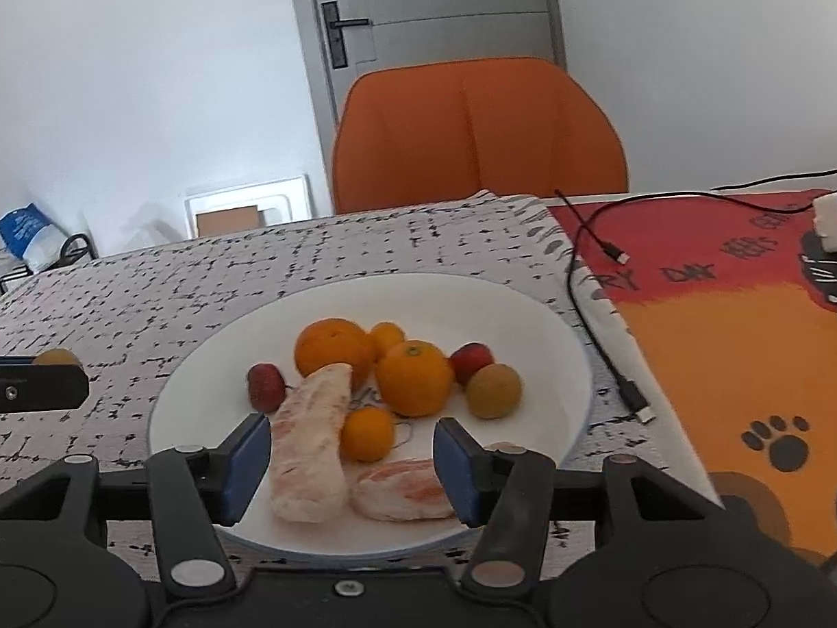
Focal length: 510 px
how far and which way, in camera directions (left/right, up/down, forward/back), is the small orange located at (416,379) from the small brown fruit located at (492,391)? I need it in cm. Left: 3.5 cm, up: 0.5 cm, forward: 0.8 cm.
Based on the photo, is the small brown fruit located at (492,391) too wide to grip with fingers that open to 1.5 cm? Yep.
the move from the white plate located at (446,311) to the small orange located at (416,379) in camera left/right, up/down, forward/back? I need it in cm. Left: 2.5 cm, down: 3.1 cm, back: 5.8 cm.
